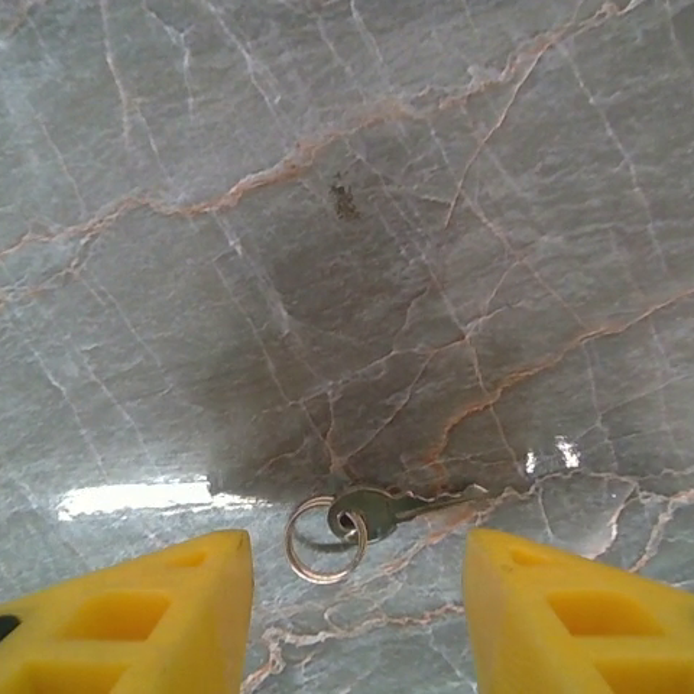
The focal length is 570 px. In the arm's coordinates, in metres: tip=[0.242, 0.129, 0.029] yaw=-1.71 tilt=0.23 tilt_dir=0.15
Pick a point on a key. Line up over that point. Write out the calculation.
Key: at (393, 509)
Going straight down, the gripper lands at: (363, 506)
Offset right in the picture ≈ 0.005 m
Offset up in the picture ≈ -0.001 m
Picture right, in the arm's axes = (cos(yaw), sin(yaw)) = (cos(-1.71), sin(-1.71)) = (-0.139, -0.990)
Picture up, in the arm's axes = (-sin(yaw), cos(yaw)) = (0.990, -0.139)
Move = offset right × picture right + offset up × picture up = 0.005 × (-0.139, -0.990) + (-0.001) × (0.990, -0.139) = (-0.002, -0.005) m
Target = tip + move = (0.242, 0.129) + (-0.002, -0.005) = (0.240, 0.124) m
Distance to move = √((-0.002)² + (-0.005)²) = 0.005 m
Lined up already (within 0.02 m)? 0.005 < 0.02, so yes
